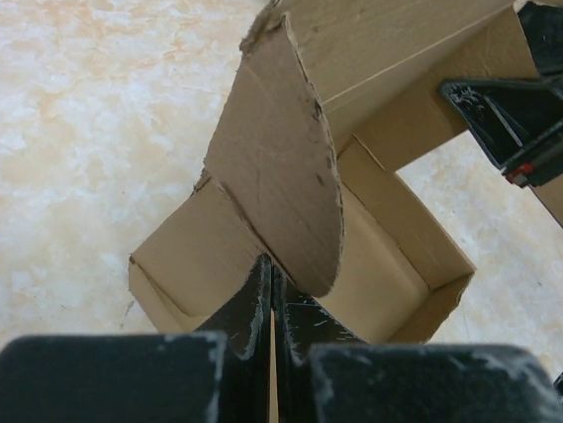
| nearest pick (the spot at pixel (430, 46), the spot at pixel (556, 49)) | spot at pixel (430, 46) |
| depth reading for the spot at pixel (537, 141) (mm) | 263 |
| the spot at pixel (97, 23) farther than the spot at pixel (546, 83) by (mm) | 189 |
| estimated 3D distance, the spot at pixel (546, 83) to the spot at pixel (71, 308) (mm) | 370 |
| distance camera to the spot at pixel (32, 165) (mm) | 334 |
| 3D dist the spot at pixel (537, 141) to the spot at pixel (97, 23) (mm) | 454 |
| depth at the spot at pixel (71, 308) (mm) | 293 |
